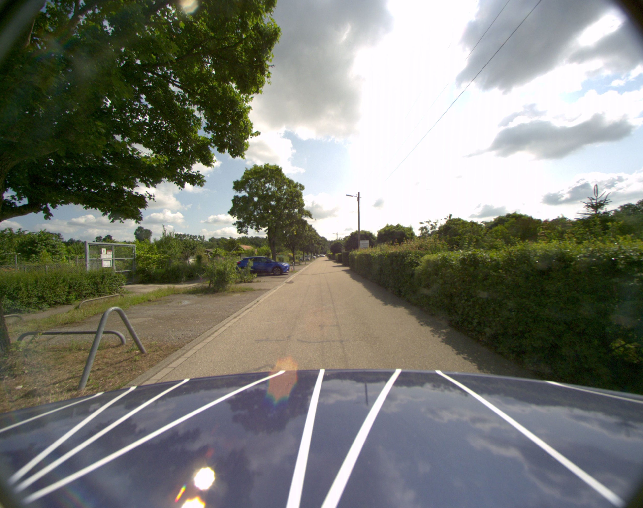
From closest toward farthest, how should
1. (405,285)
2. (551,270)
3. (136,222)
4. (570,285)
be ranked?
(570,285), (551,270), (136,222), (405,285)

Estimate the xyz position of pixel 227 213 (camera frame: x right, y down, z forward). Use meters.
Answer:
(-8.67, -3.91, 20.56)

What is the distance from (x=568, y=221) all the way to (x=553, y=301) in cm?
3056

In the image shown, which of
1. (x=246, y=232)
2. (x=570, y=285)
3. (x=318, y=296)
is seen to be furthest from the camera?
(x=246, y=232)

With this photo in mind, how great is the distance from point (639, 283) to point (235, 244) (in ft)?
146

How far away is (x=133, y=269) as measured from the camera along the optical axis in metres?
13.5

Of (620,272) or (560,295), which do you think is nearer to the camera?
(620,272)

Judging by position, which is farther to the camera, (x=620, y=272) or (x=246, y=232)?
(x=246, y=232)

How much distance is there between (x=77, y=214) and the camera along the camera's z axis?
4.05m

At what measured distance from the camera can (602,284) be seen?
230 cm

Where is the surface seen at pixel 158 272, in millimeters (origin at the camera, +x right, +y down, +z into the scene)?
(-11629, 1114, 15957)

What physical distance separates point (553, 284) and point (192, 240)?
39764 mm

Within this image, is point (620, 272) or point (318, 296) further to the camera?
point (318, 296)

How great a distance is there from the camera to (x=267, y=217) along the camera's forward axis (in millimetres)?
17607

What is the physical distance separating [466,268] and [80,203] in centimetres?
702

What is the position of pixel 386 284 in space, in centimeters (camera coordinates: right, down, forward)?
(271, 119, 958)

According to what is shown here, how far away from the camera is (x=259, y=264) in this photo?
17.7 meters

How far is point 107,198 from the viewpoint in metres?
4.47

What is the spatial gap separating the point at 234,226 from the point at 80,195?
1711 centimetres

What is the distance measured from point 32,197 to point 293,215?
16.7m

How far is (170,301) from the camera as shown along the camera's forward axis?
351 inches

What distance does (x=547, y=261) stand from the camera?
281 centimetres

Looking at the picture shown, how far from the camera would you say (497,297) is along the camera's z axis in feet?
11.6
